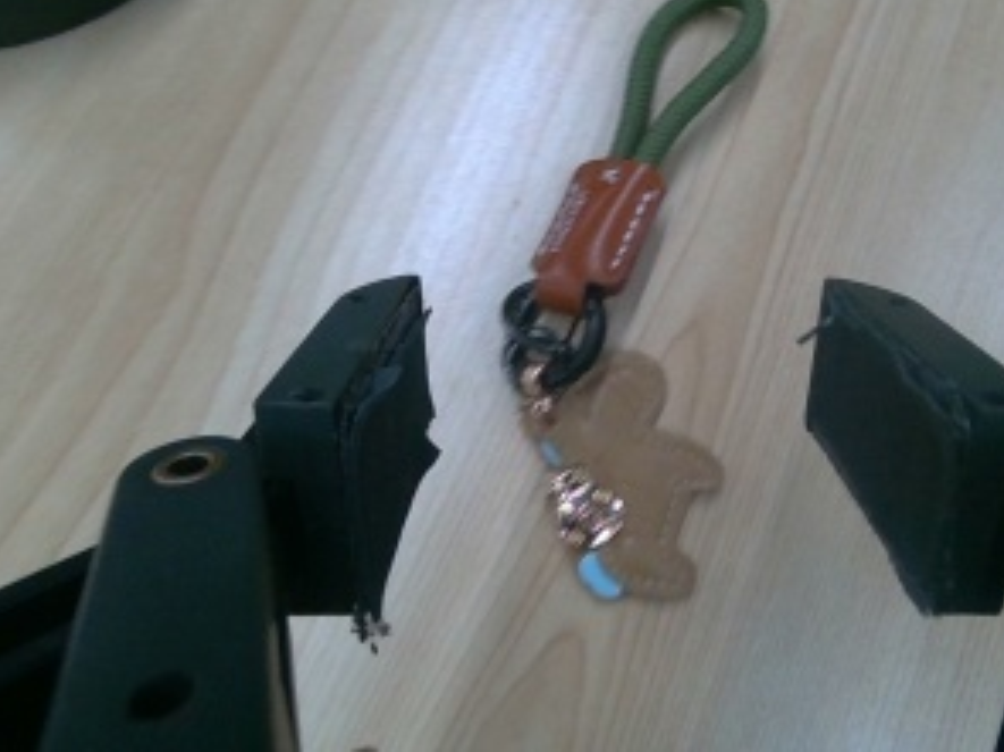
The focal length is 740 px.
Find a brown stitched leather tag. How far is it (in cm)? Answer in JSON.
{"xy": [587, 250], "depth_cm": 17.3}
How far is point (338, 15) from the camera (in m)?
0.20
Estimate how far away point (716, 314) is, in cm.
18.8
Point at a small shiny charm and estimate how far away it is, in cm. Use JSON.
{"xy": [587, 505], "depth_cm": 17.4}
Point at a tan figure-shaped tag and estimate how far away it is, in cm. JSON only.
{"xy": [648, 464], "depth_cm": 17.5}
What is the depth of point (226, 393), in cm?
18.0
